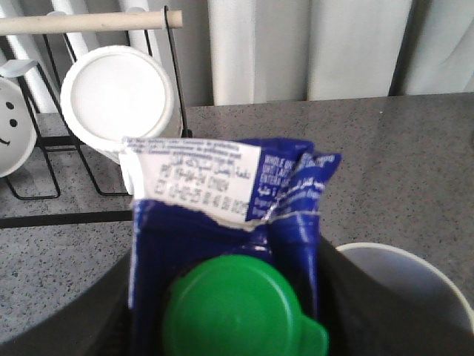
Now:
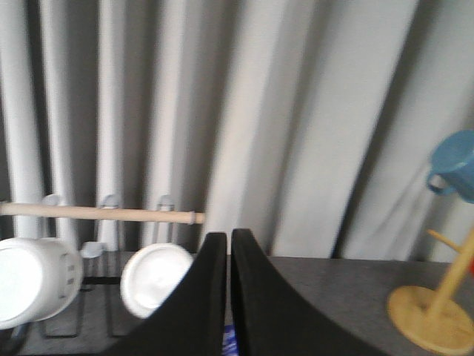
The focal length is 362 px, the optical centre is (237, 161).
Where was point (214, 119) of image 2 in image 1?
out of view
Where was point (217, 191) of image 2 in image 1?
[220, 10]
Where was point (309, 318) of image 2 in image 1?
on the gripper
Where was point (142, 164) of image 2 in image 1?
out of view
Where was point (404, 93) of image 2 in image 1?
out of view
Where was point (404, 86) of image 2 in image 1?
out of view
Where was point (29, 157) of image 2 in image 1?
out of view
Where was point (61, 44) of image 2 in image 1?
out of view
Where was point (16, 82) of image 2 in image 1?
out of view
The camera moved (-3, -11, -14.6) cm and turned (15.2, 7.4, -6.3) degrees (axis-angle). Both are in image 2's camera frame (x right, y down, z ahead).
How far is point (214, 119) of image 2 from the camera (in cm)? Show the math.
Match in image 1: out of view, so can't triangulate
Estimated depth: about 56.3 cm
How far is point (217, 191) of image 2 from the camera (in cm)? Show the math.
Match in image 1: (220, 10)
Lens distortion: small
Without the rotation = (220, 10) rotated by (-15.2, -7.4, 6.3) degrees = (186, 109)
Parallax in y = 109 - 191 = -82 px
Pixels from centre = 109 - 161 = -52 px
Depth = (focal length * move down - pixels from centre * move ahead) / parallax = (362 * (-11) - (-52) * (-14.6)) / (-82) = (-3982 - 759.2) / (-82) = -4741.2 / (-82) = 57.8 cm
